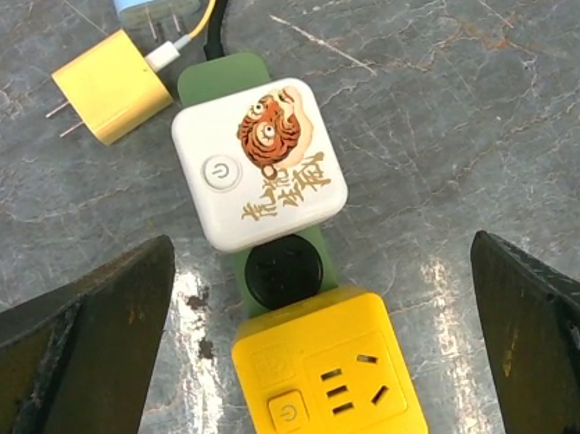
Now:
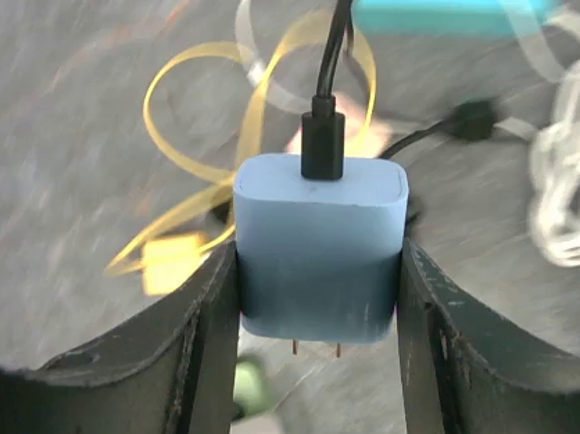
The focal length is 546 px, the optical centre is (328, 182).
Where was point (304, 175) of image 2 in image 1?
moved
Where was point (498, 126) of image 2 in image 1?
out of view
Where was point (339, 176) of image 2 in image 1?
moved
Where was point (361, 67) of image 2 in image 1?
out of view
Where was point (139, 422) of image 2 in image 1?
on the gripper
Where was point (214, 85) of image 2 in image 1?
out of view
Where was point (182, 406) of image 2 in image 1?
on the gripper
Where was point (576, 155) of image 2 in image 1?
out of view
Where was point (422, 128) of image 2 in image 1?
out of view
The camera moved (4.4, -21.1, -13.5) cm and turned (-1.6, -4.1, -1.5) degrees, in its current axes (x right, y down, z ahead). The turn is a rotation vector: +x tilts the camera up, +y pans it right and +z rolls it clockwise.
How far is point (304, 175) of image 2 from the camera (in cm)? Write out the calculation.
Same point in image 1: it moved, so can't triangulate
Depth ≈ 13.3 cm
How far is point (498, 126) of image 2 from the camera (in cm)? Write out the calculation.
Same point in image 1: out of view, so can't triangulate
Depth ≈ 46.5 cm
